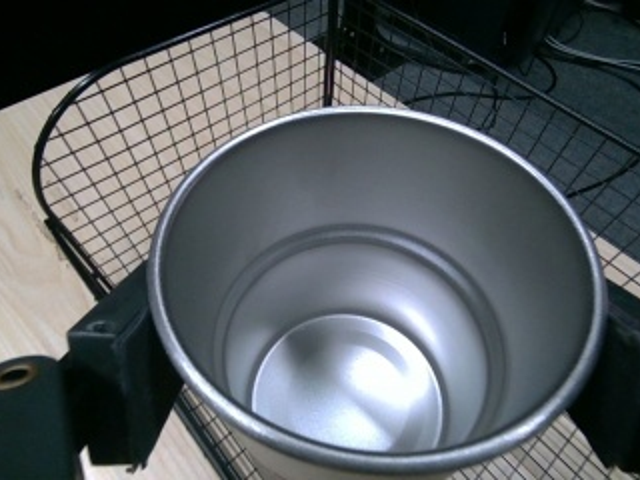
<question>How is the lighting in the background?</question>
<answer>The background is dim, especially along the top of the photo.</answer>
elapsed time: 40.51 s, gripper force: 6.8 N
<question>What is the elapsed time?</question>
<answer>40.51 s</answer>
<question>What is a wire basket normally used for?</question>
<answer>holding or storing things</answer>
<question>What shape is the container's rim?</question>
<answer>round</answer>
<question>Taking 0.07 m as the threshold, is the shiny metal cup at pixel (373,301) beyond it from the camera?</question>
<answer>yes</answer>
